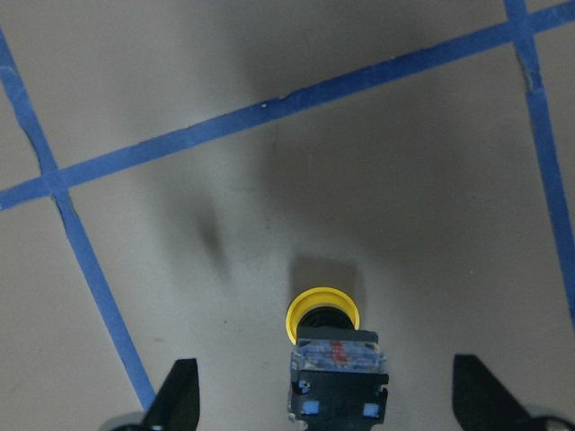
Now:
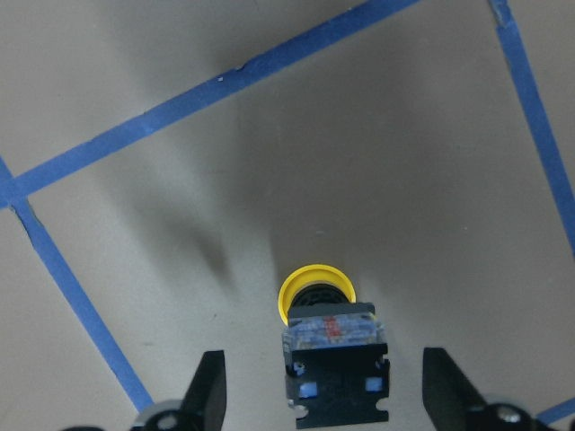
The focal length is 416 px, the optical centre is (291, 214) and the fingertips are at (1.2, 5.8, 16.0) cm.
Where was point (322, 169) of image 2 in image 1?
[344, 200]
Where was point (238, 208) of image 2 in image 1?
[261, 226]
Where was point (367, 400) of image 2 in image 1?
[363, 424]
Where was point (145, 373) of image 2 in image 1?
[152, 367]
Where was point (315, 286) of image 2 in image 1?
[324, 308]
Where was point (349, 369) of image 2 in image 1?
[350, 393]
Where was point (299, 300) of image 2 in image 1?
[308, 320]
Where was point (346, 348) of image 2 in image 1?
[350, 374]
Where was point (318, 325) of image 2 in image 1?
[326, 348]
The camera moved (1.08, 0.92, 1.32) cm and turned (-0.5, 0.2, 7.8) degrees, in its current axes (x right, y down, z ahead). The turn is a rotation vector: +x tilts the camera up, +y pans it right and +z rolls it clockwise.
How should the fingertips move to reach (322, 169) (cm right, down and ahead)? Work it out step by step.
In image 1: (344, 200)
Lens distortion: small
Corrected for the turn = (344, 200) rotated by (0.5, -0.2, -7.8) degrees = (340, 189)
Shift in y = 189 - 169 = 20 px
Pixels from centre = 189 - 214 = -25 px
Depth = (focal length · move down - pixels from centre · move ahead) / shift = (416 · 0.92 - (-25) · 1.32) / 20 = (382.72 - (-33)) / 20 = 415.72 / 20 = 20.8 cm
Right of the camera = (x - centre x) · depth / focal length = (322 - 291) · 20.8 / 416 = 1.6 cm
Down from the camera = (y - centre y) · depth / focal length = (169 - 214) · 20.8 / 416 = -2.2 cm
From the fingertips = (right, down, depth) - fingertips = (1.6, -2.2, 20.8) - (1.2, 5.8, 16.0) = (0.4, -8.0, 4.8) cm
Between the fingers? no
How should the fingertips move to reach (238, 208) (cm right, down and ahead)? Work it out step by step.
In image 1: (261, 226)
Lens distortion: small
Corrected for the turn = (261, 226) rotated by (0.5, -0.2, -7.8) degrees = (261, 226)
Shift in x = 261 - 238 = 23 px
Pixels from centre = 261 - 291 = -30 px
Depth = (focal length · move right - pixels from centre · move ahead) / shift = (416 · 1.08 - (-30) · 1.32) / 23 = (449.28 - (-39.6)) / 23 = 488.88 / 23 = 21.3 cm
Right of the camera = (x - centre x) · depth / focal length = (238 - 291) · 21.3 / 416 = -2.7 cm
Down from the camera = (y - centre y) · depth / focal length = (208 - 214) · 21.3 / 416 = -0.3 cm
From the fingertips = (right, down, depth) - fingertips = (-2.7, -0.3, 21.3) - (1.2, 5.8, 16.0) = (-3.9, -6.1, 5.3) cm
Between the fingers? no
